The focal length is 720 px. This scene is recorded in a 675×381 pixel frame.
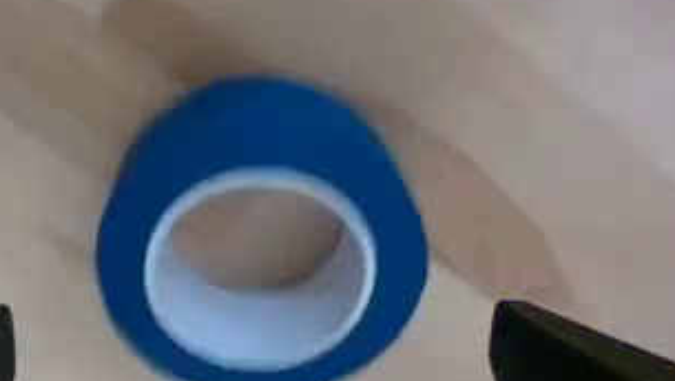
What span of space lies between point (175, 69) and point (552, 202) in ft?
0.273

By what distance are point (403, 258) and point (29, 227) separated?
8.0cm

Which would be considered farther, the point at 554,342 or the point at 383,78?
the point at 383,78

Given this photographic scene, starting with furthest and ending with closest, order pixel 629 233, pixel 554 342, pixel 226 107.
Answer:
1. pixel 629 233
2. pixel 226 107
3. pixel 554 342

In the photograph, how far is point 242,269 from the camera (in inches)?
6.27

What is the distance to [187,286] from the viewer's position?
153mm

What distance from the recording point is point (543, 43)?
14.5 centimetres

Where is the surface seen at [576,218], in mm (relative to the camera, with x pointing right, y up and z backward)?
(49, -6, -164)

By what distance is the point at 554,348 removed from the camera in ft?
0.317

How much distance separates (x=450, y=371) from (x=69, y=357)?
0.305 ft

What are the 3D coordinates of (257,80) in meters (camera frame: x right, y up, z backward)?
(-0.016, 0.021, -0.140)

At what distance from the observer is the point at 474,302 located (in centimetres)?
17.2

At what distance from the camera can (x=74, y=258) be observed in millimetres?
154

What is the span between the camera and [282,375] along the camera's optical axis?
0.482ft

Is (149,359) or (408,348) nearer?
(149,359)

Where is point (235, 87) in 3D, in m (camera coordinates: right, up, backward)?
(-0.020, 0.020, -0.138)

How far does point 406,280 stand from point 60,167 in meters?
0.073

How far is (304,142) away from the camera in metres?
0.130

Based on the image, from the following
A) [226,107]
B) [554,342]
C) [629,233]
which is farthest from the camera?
[629,233]

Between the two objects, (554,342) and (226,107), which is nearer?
(554,342)

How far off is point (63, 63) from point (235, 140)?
3.8cm

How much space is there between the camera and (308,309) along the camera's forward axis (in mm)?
154

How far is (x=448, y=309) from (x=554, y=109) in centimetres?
5.0
